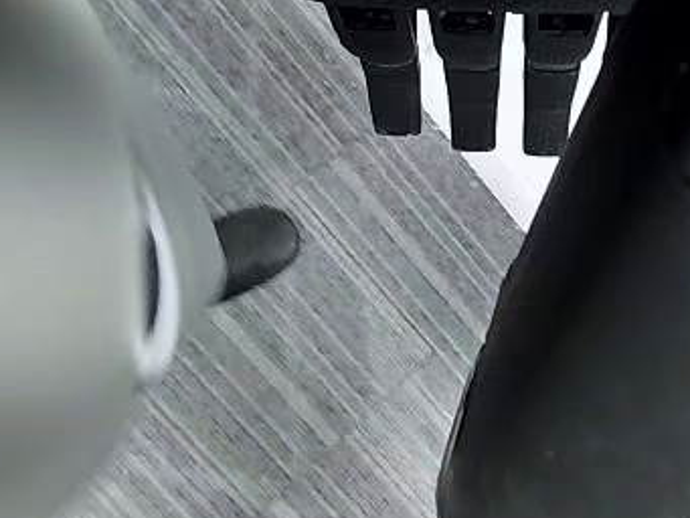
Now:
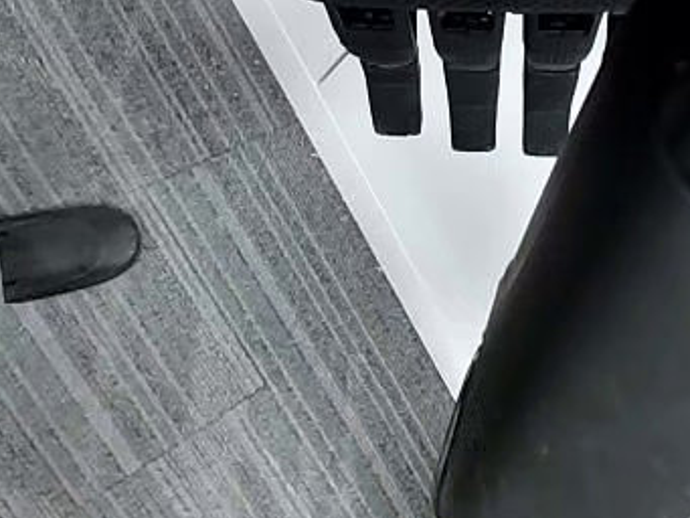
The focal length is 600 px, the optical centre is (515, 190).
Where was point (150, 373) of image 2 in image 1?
[331, 353]
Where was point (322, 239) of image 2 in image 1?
[458, 208]
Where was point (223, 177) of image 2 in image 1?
[358, 164]
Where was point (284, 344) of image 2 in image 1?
[442, 312]
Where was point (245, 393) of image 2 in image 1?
[417, 361]
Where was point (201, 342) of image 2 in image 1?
[369, 320]
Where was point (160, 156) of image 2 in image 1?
[300, 155]
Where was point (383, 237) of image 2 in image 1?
[515, 194]
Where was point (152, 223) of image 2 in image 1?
[305, 218]
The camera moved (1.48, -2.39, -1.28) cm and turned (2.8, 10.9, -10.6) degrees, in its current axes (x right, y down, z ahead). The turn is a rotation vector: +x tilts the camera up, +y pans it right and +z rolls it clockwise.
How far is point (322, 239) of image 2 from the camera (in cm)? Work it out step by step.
In image 1: (458, 208)
Lens distortion: small
Without the rotation = (458, 208) rotated by (-2.8, -10.9, 10.6) degrees = (334, 216)
Parallax in y = 216 - 239 = -23 px
Pixels from centre = 216 - 190 = 26 px
Depth = (focal length * move down - pixels from centre * move ahead) / parallax = (600 * (-2.39) - 26 * (-1.28)) / (-23) = (-1434 - (-33.28)) / (-23) = -1400.72 / (-23) = 60.9 cm
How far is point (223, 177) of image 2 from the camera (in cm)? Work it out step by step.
In image 1: (358, 164)
Lens distortion: small
Without the rotation = (358, 164) rotated by (-2.8, -10.9, 10.6) degrees = (235, 151)
Parallax in y = 151 - 177 = -26 px
Pixels from centre = 151 - 190 = -39 px
Depth = (focal length * move down - pixels from centre * move ahead) / parallax = (600 * (-2.39) - (-39) * (-1.28)) / (-26) = (-1434 - 49.92) / (-26) = -1483.92 / (-26) = 57.1 cm
